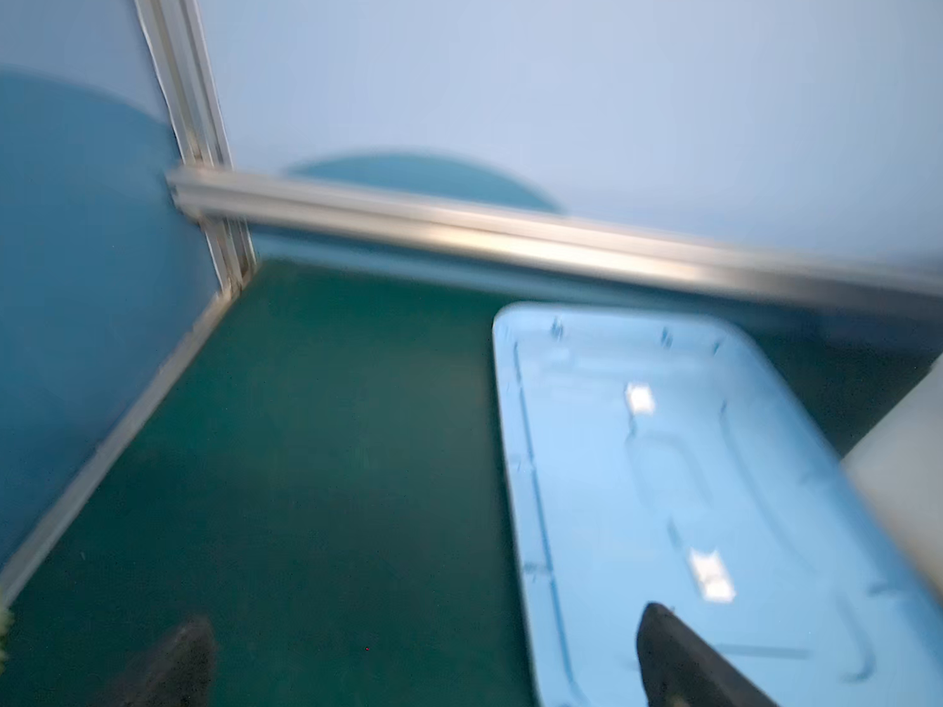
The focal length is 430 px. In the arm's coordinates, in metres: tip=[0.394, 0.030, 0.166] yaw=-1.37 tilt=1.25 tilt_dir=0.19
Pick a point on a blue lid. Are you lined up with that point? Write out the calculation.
Blue lid: pixel (685, 501)
Where the gripper would land, going straight down: below the picture
Error right in the picture ≈ 0.195 m
Error up in the picture ≈ 0.116 m
Picture right, in the arm's axes = (cos(yaw), sin(yaw)) = (cos(-1.37), sin(-1.37)) = (0.199, -0.980)
Picture up, in the arm's axes = (-sin(yaw), cos(yaw)) = (0.980, 0.199)
Move = error right · picture right + error up · picture up = 0.195 · (0.199, -0.980) + 0.116 · (0.980, 0.199) = (0.152, -0.168) m
Target = tip + move = (0.394, 0.030) + (0.152, -0.168) = (0.546, -0.138) m
Length of the move = √(0.152² + (-0.168)²) = 0.227 m
Lined up (within 0.02 m)? 0.227 ≥ 0.02, so no
